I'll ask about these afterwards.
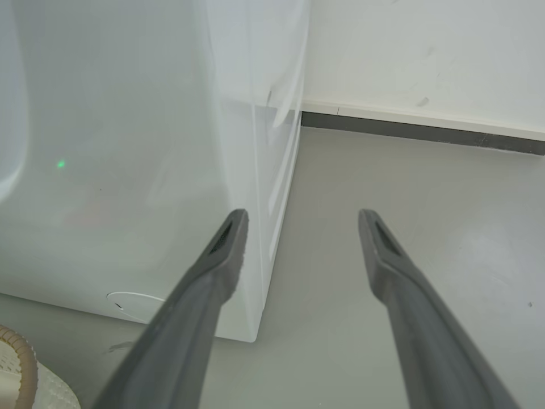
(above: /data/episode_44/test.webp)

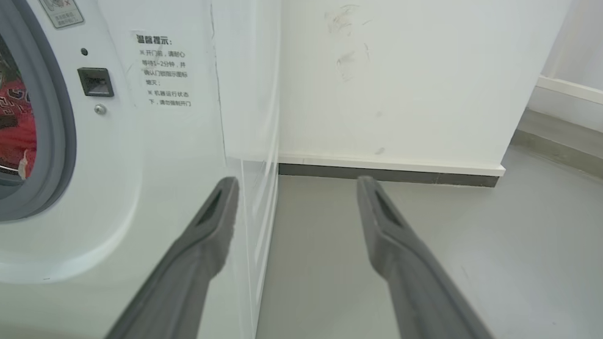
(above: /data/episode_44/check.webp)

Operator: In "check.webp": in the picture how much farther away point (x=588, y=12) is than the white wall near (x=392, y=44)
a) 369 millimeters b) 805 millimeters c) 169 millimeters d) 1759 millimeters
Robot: a
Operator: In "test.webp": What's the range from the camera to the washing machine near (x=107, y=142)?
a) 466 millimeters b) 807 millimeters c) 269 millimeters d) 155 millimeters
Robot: d
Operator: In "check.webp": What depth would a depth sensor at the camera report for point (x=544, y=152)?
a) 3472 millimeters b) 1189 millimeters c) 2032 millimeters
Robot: b
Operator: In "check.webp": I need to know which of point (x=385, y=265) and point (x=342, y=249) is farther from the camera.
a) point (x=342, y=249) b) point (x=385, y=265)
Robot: a
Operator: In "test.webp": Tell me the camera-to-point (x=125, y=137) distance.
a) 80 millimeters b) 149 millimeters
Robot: b
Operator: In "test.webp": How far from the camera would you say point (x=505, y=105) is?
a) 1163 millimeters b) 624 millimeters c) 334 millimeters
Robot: b
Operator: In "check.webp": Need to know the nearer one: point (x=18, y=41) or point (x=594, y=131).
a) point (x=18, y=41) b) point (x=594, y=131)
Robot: a
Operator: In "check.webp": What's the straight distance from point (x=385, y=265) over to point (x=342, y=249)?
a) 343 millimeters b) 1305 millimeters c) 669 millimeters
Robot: c
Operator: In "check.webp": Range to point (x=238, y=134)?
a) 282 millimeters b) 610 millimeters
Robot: a
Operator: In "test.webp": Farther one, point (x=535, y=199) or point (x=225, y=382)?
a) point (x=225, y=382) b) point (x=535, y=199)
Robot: b
